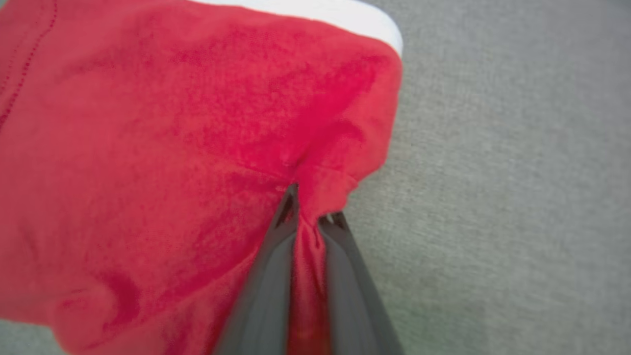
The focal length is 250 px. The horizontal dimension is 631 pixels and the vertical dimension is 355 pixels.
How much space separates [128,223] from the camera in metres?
0.108

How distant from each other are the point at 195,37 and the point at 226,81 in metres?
0.029

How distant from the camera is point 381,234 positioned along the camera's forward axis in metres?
0.115

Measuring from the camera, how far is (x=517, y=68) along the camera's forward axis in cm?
13.7

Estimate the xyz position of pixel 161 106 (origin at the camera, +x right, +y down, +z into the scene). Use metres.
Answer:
(-0.076, -0.035, 0.121)

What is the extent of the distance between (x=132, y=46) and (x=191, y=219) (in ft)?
0.307

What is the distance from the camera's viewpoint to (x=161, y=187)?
0.373 ft

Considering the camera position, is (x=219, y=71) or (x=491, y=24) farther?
(x=491, y=24)

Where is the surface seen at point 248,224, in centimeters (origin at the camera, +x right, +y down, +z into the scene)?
(-3.0, 2.1, 11.1)

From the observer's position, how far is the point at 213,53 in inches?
4.89

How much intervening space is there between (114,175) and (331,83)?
109 mm

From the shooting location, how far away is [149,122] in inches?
4.71

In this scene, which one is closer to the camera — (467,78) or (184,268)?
(184,268)

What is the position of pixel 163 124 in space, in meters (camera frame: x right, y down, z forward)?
(-0.074, -0.026, 0.120)

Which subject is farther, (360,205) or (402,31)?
(402,31)

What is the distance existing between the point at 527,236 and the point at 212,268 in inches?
5.69

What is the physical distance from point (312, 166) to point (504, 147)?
0.324ft

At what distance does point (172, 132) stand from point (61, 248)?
0.216 ft

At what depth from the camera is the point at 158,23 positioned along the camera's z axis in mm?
122

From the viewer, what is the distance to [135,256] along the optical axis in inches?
4.19

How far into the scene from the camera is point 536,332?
108 mm
